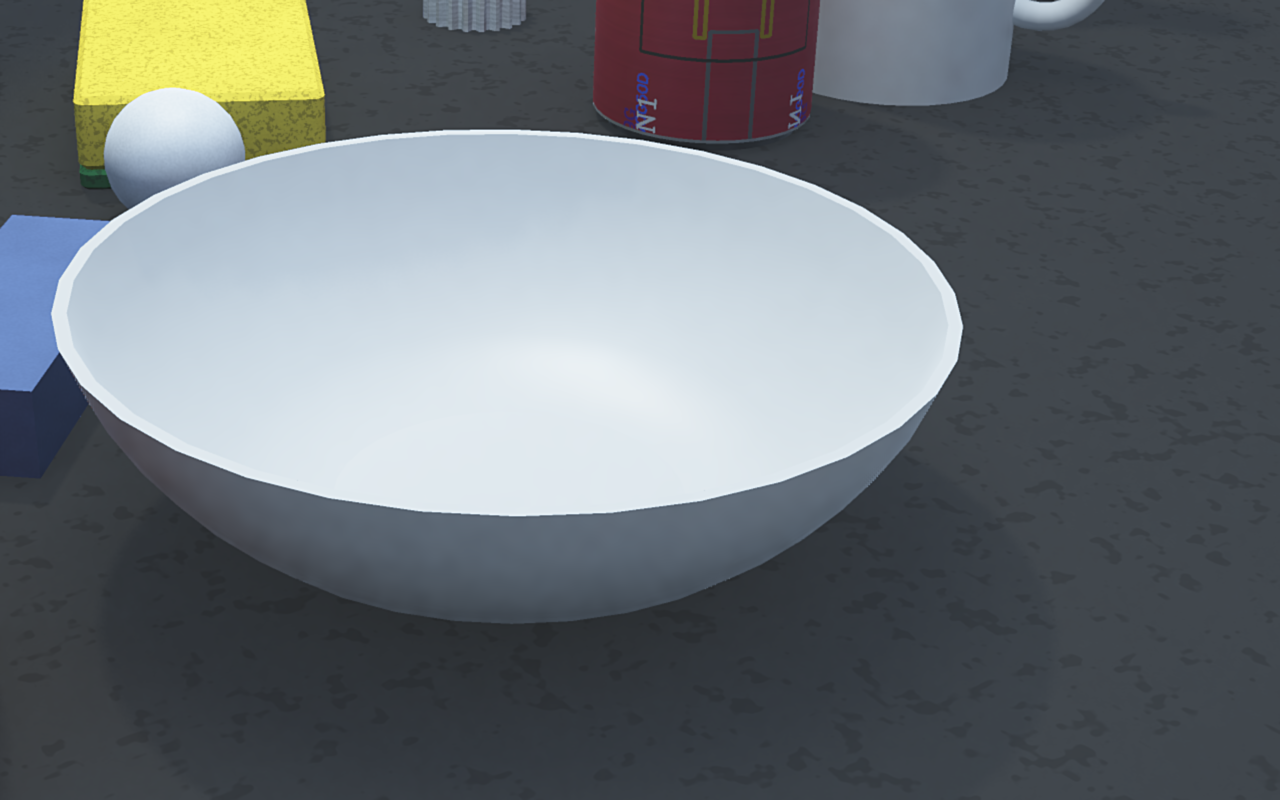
- Give the depth of the ball seen at (x=168, y=143) relative to the camera. (Unit: cm)
- About 58.7cm.
- Tell me which of the sponge seen at (x=204, y=59) and the bowl seen at (x=506, y=364) sits nearer to the lens.
- The bowl.
- How far away does the spot at (x=389, y=506) sit from the point where this was shot? (Unit: cm)
- About 36.9cm.
